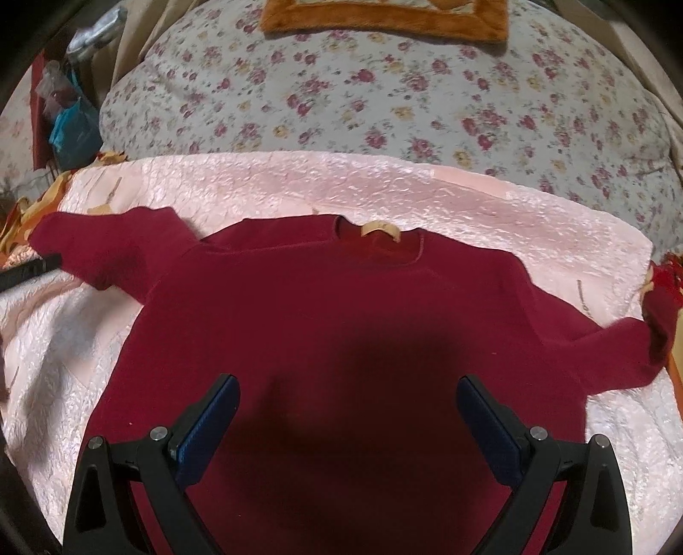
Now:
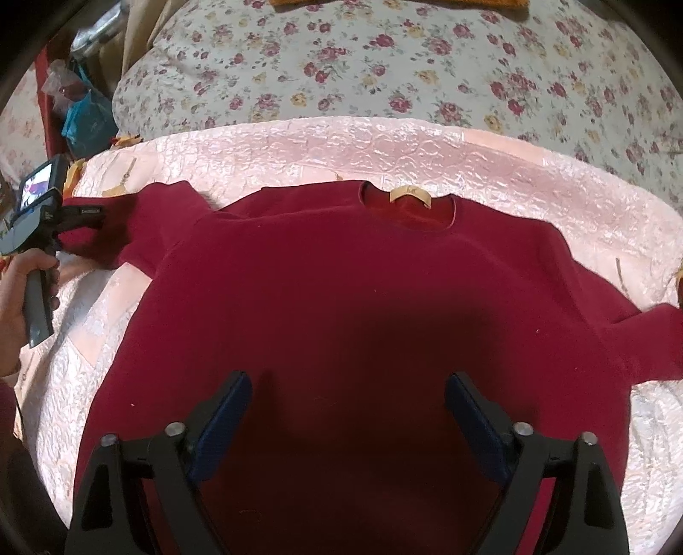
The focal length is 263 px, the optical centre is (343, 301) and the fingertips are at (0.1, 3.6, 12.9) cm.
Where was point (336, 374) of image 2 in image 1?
[315, 393]
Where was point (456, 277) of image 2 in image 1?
[420, 308]
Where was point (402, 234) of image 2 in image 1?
[372, 267]
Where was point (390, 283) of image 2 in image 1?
[361, 315]
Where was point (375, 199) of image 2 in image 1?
[348, 233]
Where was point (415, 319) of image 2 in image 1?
[383, 346]
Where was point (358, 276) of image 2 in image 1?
[333, 309]
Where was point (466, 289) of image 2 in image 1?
[428, 319]
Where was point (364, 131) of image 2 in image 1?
[341, 167]
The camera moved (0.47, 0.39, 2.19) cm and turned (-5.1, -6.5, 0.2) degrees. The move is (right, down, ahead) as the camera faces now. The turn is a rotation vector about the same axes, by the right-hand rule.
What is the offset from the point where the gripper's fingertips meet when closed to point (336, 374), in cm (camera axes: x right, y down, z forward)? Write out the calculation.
Match in image 1: (315, 393)
Lens distortion: too large to triangulate
Depth by eye ≈ 13.5 cm
Right of the camera ≈ -0.4 cm
Down from the camera ≈ 3.9 cm
Offset = (right, down, depth) - fingertips = (-0.4, 3.9, 13.5) - (0.1, 3.6, 12.9) = (-0.5, 0.3, 0.6) cm
Between the fingers? maybe
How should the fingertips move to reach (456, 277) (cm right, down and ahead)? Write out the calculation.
Match in image 1: (420, 308)
Lens distortion: small
Corrected for the turn = (420, 308) rotated by (5.1, 6.5, -0.2) degrees = (454, 284)
Shift in y = 284 - 277 = 7 px, too small to triangulate
Depth by eye ≈ 16.1 cm
Right of the camera ≈ 7.4 cm
Down from the camera ≈ -1.6 cm
Offset = (right, down, depth) - fingertips = (7.4, -1.6, 16.1) - (0.1, 3.6, 12.9) = (7.3, -5.2, 3.2) cm
Between the fingers? no
